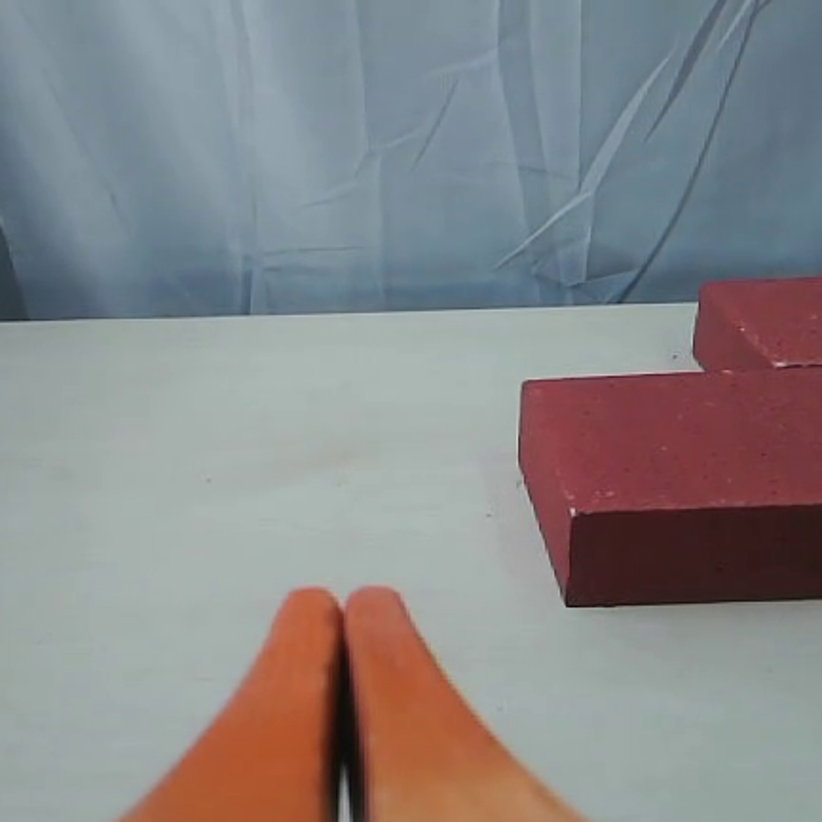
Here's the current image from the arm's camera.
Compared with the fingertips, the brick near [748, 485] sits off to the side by 170 mm right.
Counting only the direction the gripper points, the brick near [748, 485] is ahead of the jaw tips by 251 mm.
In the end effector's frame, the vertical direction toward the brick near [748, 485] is down.
